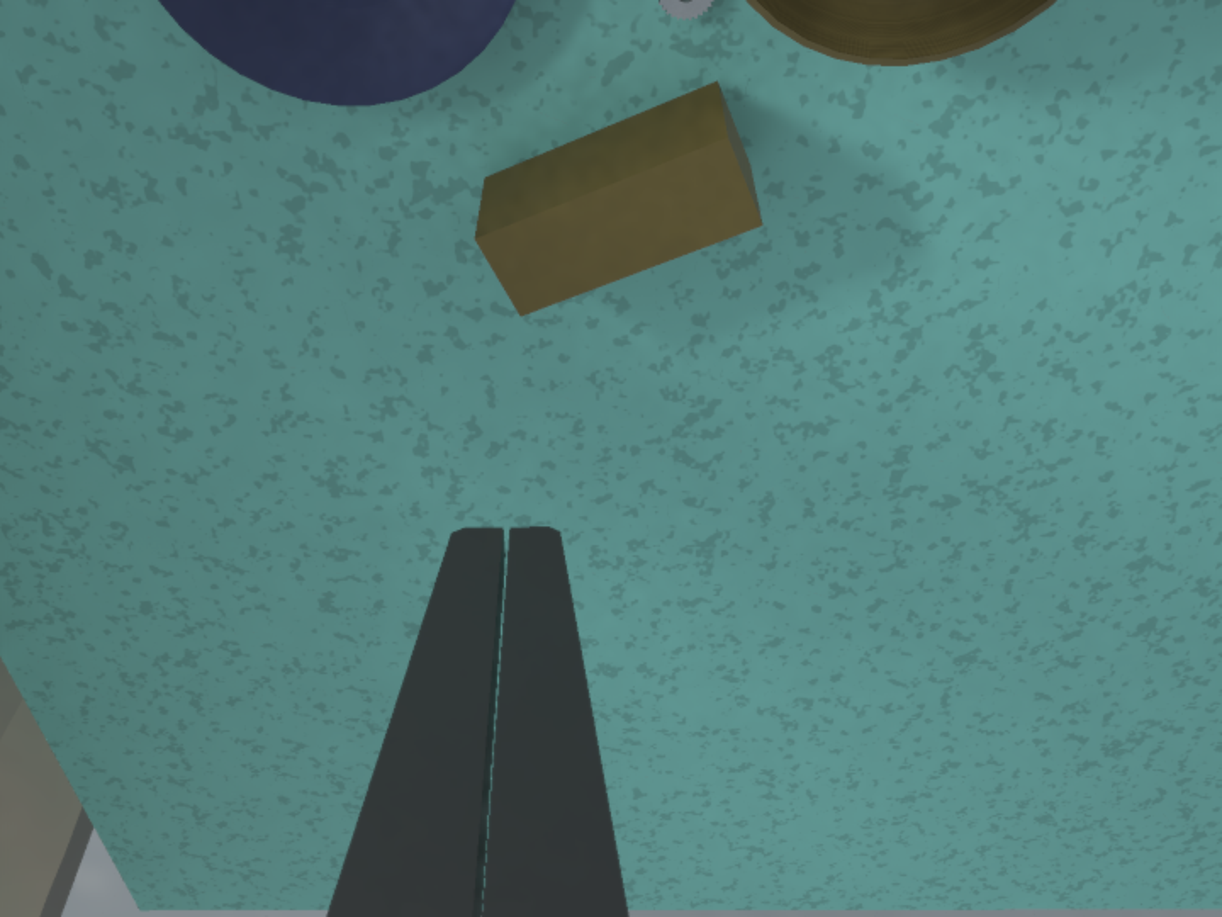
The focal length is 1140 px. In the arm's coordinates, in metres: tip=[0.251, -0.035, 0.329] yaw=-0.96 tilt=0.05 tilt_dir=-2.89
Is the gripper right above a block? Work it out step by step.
Block: at (618, 201)
Going straight down, the gripper lands: above the image
Error right in the image ≈ 0.019 m
Error up in the image ≈ -0.152 m
Image right, in the arm's axes = (cos(yaw), sin(yaw)) = (cos(-0.96), sin(-0.96)) = (0.574, -0.819)
Image up, in the arm's axes = (-sin(yaw), cos(yaw)) = (0.819, 0.574)
Move = error right × image right + error up × image up = 0.019 × (0.574, -0.819) + (-0.152) × (0.819, 0.574) = (-0.114, -0.103) m
Goal = tip + move = (0.251, -0.035) + (-0.114, -0.103) = (0.137, -0.138) m
Length of the move = √((-0.114)² + (-0.103)²) = 0.154 m
Lined up (within 0.02 m)? 0.154 ≥ 0.02, so no
